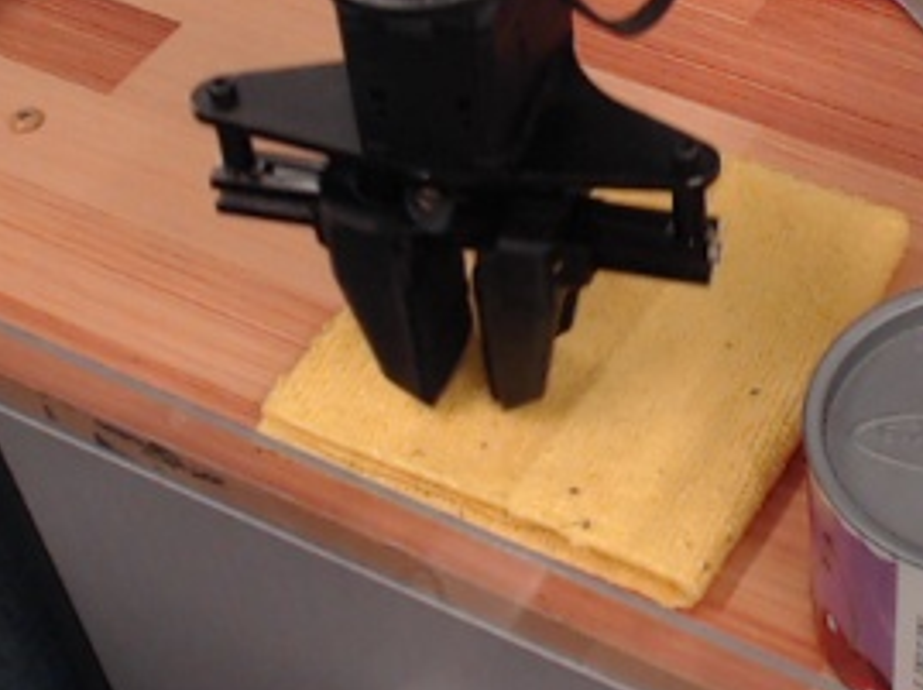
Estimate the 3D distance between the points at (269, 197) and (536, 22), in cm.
6.8
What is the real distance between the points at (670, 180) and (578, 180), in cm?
1.7
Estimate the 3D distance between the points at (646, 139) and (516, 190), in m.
0.03
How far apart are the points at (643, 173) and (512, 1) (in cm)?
3.9
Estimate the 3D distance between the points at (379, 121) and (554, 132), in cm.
3.3
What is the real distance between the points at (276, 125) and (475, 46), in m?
0.05
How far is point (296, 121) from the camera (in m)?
0.40
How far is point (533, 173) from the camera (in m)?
0.39
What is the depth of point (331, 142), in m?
0.39
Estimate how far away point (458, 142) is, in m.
0.38
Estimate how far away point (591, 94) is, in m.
0.40
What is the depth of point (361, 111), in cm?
38.3
